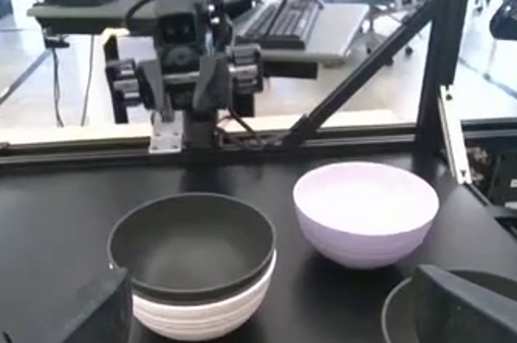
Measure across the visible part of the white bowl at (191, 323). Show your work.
Actual size ≈ 10.6 cm
Edge pixels: (145, 326), (266, 288)
Size in the image = √((266 - 145)² + (326 - 288)²) = 127 px
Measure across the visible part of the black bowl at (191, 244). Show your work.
Actual size ≈ 14.9 cm
Edge pixels: (109, 248), (273, 248)
Size in the image = 273 - 109 = 164 px
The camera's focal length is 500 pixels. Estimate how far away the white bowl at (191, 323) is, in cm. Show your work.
Distance = focal length × actual size / size in the image = 500 × 10.6 / 127 = 41.7 cm
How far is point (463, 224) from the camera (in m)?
0.610
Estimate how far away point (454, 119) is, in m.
0.740
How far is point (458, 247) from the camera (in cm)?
57.0
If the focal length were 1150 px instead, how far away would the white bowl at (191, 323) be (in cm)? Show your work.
Distance = focal length × actual size / size in the image = 1150 × 10.6 / 127 = 96.0 cm
